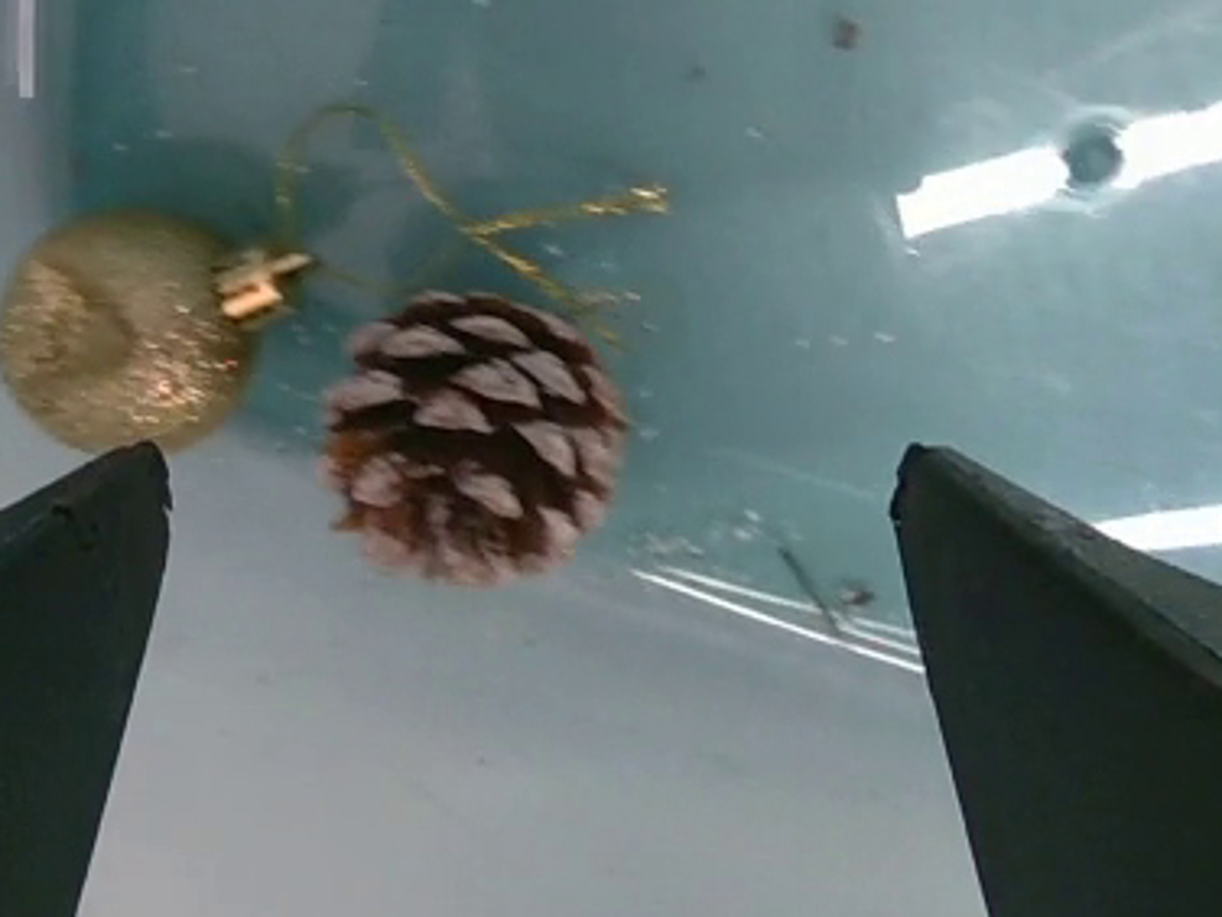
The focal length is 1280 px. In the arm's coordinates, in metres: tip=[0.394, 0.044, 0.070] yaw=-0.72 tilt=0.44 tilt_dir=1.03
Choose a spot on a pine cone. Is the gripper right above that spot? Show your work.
Pine cone: at (476, 427)
Where the gripper would land: (555, 333)
Offset right in the picture ≈ -0.010 m
Offset up in the picture ≈ -0.007 m
Picture right, in the arm's axes = (cos(yaw), sin(yaw)) = (cos(-0.72), sin(-0.72)) = (0.752, -0.659)
Picture up, in the arm's axes = (-sin(yaw), cos(yaw)) = (0.659, 0.752)
Move = offset right × picture right + offset up × picture up = -0.010 × (0.752, -0.659) + (-0.007) × (0.659, 0.752) = (-0.012, 0.001) m
New position = tip + move = (0.394, 0.044) + (-0.012, 0.001) = (0.382, 0.045) m
Distance to move = √((-0.012)² + 0.001²) = 0.012 m
Lined up (within 0.02 m)? 0.012 < 0.02, so yes
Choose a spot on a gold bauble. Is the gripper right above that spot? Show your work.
Gold bauble: at (128, 320)
Where the gripper would land: (555, 333)
Offset right in the picture ≈ -0.060 m
Offset up in the picture ≈ 0.003 m
Picture right, in the arm's axes = (cos(yaw), sin(yaw)) = (cos(-0.72), sin(-0.72)) = (0.752, -0.659)
Picture up, in the arm's axes = (-sin(yaw), cos(yaw)) = (0.659, 0.752)
Move = offset right × picture right + offset up × picture up = -0.060 × (0.752, -0.659) + 0.003 × (0.659, 0.752) = (-0.043, 0.042) m
New position = tip + move = (0.394, 0.044) + (-0.043, 0.042) = (0.351, 0.086) m
Distance to move = √((-0.043)² + 0.042²) = 0.060 m
Lined up (within 0.02 m)? 0.060 ≥ 0.02, so no
